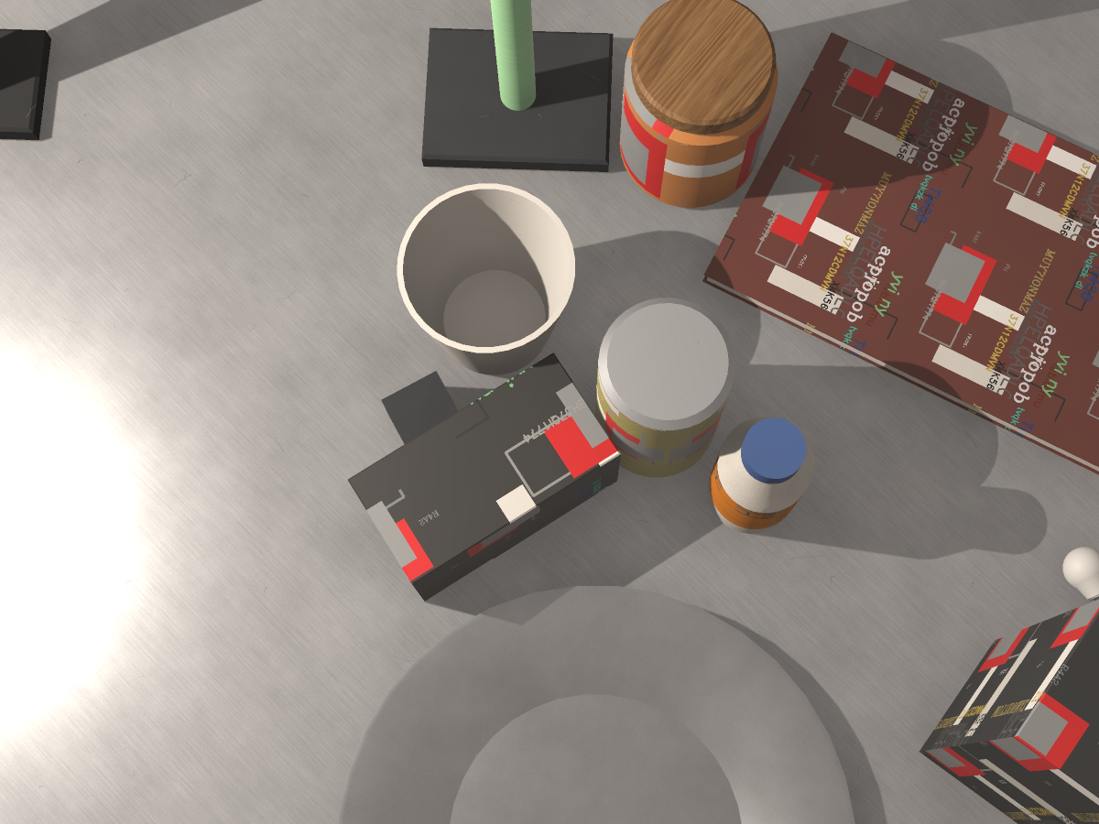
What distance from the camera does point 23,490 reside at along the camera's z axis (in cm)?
89.1

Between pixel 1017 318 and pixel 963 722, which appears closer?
pixel 963 722

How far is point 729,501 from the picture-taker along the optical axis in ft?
2.710

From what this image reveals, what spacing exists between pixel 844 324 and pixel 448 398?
0.221 meters

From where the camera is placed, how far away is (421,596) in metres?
0.849

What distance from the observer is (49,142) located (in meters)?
0.939

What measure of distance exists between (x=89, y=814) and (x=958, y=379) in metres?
0.516

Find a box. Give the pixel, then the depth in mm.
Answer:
(488,477), 815 mm

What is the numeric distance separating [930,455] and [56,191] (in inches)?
20.23

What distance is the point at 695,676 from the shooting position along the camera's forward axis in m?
0.851

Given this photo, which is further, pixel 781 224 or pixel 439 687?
pixel 781 224

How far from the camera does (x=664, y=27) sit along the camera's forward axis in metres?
0.825

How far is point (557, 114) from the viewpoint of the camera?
922 mm

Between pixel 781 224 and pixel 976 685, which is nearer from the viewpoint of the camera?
pixel 976 685

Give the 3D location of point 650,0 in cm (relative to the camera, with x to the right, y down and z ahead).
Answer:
(5.9, -24.1, 95.4)

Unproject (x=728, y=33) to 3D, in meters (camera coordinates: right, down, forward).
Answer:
(0.091, -0.192, 0.824)

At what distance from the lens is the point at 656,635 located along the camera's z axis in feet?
2.801

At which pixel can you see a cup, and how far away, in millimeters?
(487, 275), 911 millimeters

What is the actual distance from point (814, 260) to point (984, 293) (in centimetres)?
9.5
